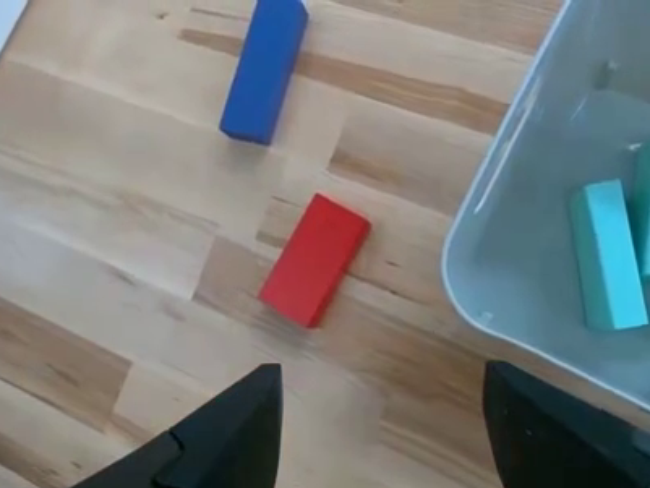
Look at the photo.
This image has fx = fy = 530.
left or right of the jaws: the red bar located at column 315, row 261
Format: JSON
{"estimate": "left"}

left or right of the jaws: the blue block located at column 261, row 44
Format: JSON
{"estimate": "left"}

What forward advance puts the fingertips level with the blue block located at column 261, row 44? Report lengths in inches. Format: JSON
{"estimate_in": 8.1}

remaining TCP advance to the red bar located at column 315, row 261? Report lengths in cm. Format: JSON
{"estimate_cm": 15.1}

